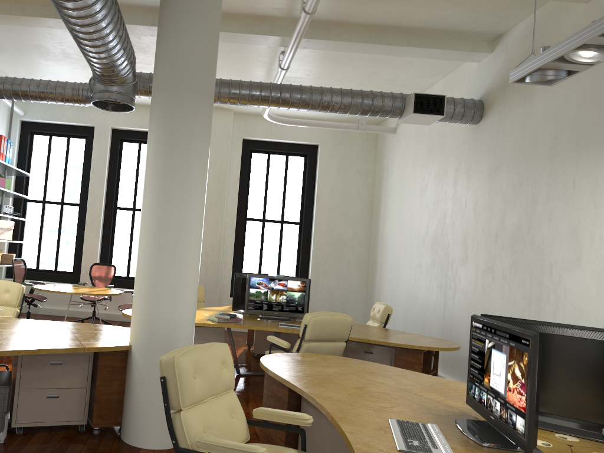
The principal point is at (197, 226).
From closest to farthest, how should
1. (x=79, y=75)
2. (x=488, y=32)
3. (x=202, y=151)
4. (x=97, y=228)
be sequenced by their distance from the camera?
1. (x=202, y=151)
2. (x=488, y=32)
3. (x=79, y=75)
4. (x=97, y=228)

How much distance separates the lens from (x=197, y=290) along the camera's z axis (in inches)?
166

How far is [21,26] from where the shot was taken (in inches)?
287

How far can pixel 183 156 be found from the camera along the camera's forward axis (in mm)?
4071

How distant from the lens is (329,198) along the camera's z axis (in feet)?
35.1

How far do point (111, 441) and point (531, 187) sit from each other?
4884 mm

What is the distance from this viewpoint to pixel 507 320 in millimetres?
2977

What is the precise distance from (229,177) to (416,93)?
483 cm

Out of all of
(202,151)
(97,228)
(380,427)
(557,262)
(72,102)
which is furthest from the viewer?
(97,228)

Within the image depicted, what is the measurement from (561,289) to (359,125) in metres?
5.36

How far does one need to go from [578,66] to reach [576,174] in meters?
1.95

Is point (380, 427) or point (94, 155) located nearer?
point (380, 427)

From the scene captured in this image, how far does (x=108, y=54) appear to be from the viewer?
16.7 ft

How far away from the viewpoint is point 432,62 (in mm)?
7334

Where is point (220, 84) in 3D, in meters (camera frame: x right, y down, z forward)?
(0.29, -1.80, 6.63)

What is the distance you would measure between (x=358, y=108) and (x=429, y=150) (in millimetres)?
2194

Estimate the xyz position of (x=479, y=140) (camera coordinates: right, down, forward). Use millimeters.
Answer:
(3584, -1097, 6640)

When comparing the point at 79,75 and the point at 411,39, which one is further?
the point at 79,75

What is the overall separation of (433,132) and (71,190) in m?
11.5

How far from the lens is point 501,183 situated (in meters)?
6.08

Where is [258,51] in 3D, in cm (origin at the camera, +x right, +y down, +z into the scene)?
(86, -250, 744)

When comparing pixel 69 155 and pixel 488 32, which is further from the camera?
pixel 69 155

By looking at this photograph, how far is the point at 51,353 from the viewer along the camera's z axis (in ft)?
12.2
